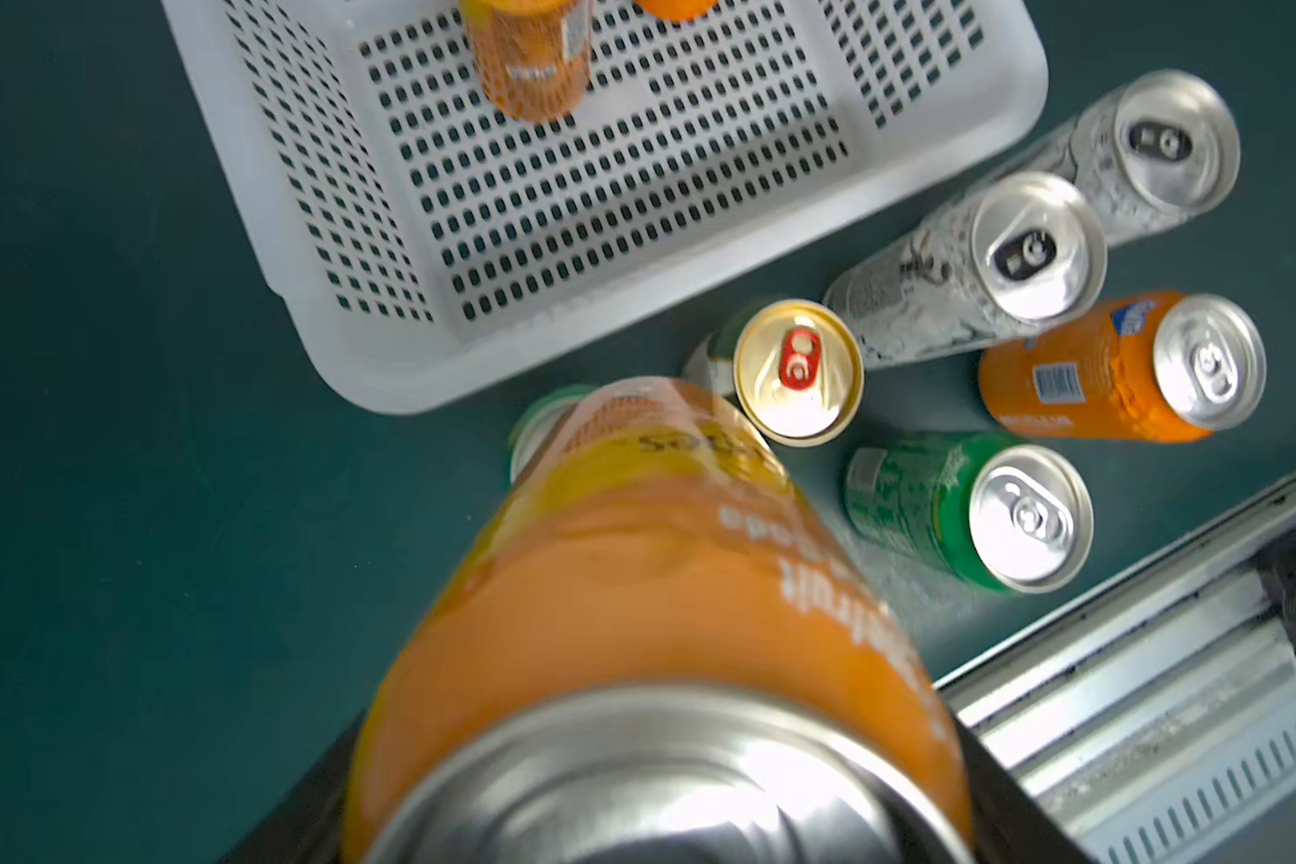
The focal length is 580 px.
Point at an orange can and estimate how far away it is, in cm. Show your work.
Pixel: (1153, 370)
Edges: (1122, 300), (1122, 438)
Apparent span = 438 - 300 = 138 px
Physical span ≈ 6.0 cm
Depth = focal length × physical span / apparent span = 580 × 6.0 / 138 = 25.2 cm
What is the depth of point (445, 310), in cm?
32.6
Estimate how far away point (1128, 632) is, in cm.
35.5
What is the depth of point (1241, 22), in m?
0.411
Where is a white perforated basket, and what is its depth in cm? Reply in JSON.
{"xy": [462, 240], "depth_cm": 33.4}
